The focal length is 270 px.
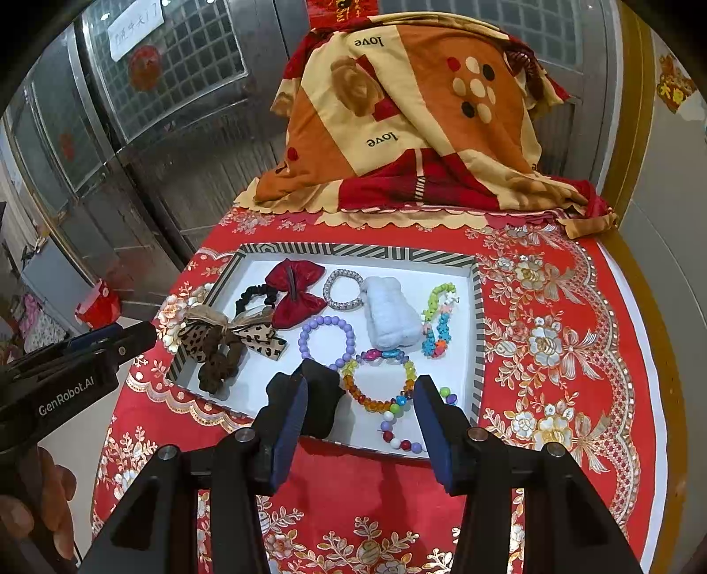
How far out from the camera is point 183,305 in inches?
14.84

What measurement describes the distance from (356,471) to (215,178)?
951mm

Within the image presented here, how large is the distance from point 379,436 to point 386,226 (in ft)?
0.999

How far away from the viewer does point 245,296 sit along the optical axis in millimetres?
347

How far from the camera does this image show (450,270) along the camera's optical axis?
0.323 m

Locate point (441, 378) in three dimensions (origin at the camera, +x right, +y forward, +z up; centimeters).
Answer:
(8.4, 25.5, -6.4)

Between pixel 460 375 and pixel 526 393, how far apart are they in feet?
0.249

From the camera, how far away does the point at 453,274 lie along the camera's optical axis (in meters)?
0.325

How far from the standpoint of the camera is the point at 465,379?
0.250 meters

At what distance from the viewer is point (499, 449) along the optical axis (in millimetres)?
67

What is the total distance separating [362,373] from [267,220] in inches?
14.31

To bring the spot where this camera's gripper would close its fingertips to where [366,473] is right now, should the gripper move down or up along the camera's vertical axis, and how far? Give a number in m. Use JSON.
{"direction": "down", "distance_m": 0.107}

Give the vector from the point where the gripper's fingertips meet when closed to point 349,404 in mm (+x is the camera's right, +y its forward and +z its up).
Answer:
(-8, 125, -52)

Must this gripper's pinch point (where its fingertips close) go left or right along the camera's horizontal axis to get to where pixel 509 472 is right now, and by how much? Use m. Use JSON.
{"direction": "right", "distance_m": 0.041}

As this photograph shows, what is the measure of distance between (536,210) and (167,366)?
64.2 centimetres

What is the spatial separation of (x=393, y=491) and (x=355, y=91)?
0.603 m

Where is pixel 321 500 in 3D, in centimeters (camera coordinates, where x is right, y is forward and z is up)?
(-3.2, 20.3, -16.8)

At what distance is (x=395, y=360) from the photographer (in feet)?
0.903

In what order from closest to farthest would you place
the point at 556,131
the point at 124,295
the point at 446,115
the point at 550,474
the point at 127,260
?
the point at 550,474 → the point at 446,115 → the point at 556,131 → the point at 127,260 → the point at 124,295

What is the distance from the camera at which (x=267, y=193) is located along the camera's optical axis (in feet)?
1.645

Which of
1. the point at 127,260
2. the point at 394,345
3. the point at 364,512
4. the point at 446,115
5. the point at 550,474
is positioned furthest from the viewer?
the point at 127,260

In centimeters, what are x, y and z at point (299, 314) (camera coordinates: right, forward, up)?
(-6.6, 31.2, -0.1)

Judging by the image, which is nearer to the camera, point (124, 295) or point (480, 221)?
point (480, 221)

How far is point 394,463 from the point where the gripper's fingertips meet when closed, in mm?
135

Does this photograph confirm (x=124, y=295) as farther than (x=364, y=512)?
Yes

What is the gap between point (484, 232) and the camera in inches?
14.70

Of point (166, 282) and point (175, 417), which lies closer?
point (175, 417)
